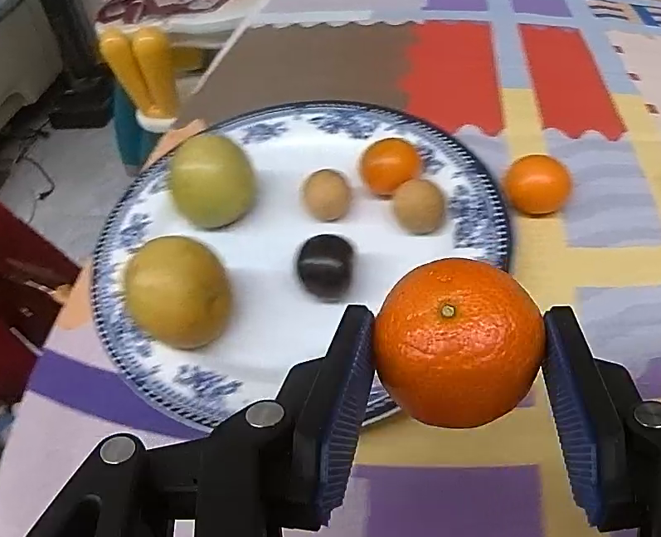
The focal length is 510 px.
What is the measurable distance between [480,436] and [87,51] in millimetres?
1946

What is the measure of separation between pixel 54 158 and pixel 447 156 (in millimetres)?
1796

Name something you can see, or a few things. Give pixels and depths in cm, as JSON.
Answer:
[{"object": "plate", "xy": [166, 373], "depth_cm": 21.0}]

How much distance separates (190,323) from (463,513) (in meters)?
0.126

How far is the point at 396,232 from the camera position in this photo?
0.255m

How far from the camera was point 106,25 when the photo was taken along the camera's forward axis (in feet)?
3.726

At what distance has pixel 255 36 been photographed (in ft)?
1.431

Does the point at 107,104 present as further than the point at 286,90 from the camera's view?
Yes

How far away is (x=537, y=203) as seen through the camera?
9.51 inches

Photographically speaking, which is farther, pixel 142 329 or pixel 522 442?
pixel 142 329

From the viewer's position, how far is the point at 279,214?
0.274 m

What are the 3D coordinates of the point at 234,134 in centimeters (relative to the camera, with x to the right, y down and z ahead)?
(-6.3, -8.2, 31.4)

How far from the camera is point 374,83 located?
0.357m

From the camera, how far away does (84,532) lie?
0.210 ft

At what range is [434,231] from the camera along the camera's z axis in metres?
0.250

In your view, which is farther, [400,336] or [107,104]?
[107,104]

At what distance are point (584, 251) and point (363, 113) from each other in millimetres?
159

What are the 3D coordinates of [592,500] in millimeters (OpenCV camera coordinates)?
(38, 38, 66)
